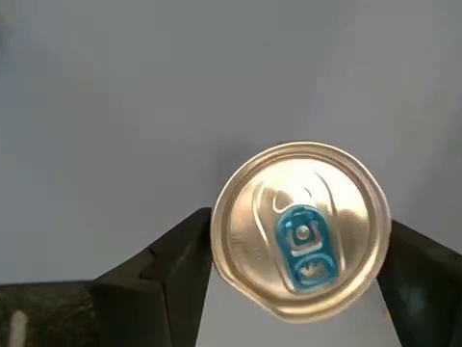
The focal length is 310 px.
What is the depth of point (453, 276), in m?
0.07
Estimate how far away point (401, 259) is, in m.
0.08
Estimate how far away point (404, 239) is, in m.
0.08
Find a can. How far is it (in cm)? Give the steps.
Location: (299, 226)
Endpoints: (252, 300), (352, 156)
Span in pixels = sqrt((352 - 252)**2 + (300 - 156)**2) = 175 px
Actual span ~ 5.2 cm
Distance = focal length * actual span / span in pixels = 310 * 5.2 / 175 = 9.2 cm
